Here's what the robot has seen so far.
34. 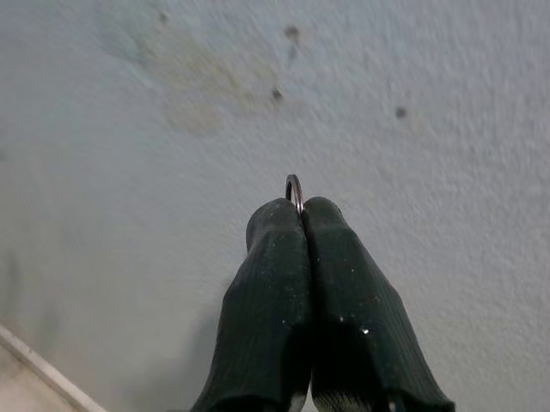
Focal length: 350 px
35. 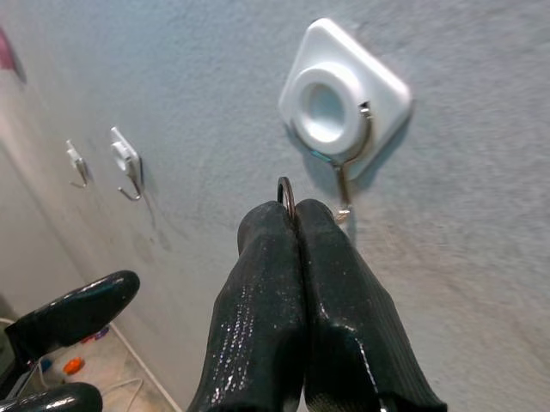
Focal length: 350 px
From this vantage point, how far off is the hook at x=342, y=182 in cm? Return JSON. {"value_cm": 13.2}
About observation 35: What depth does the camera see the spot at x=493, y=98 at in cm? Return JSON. {"value_cm": 8.5}
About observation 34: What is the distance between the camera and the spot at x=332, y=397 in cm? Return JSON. {"value_cm": 6.2}
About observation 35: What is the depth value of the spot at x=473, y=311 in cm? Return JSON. {"value_cm": 11.8}
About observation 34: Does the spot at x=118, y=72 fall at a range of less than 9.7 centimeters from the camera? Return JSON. {"value": false}
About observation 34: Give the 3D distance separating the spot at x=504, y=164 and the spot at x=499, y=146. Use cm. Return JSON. {"value_cm": 0.7}
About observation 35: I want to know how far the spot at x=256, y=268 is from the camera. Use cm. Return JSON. {"value_cm": 6.5}
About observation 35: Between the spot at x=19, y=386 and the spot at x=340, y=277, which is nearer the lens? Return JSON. {"value": "spot at x=340, y=277"}
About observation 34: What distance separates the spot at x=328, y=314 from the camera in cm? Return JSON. {"value_cm": 5.9}
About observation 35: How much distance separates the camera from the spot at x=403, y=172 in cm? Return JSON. {"value_cm": 11.2}
